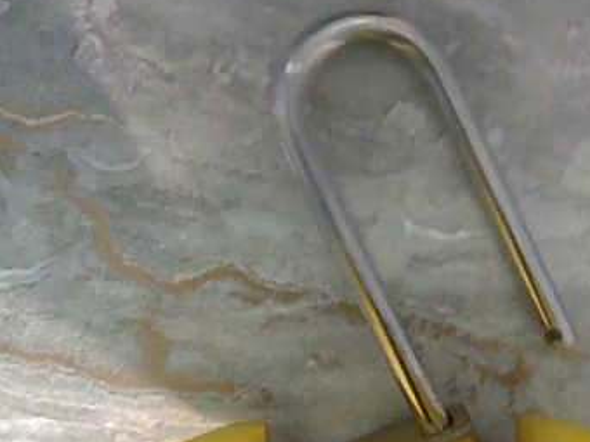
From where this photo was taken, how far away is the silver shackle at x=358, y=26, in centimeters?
About 8.8 cm.
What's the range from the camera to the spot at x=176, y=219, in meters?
About 0.096 m.
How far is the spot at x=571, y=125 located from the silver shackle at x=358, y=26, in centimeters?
About 3.2 cm.
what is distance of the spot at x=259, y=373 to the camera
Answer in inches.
About 3.9 in.
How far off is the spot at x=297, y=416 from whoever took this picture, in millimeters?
About 100 mm.
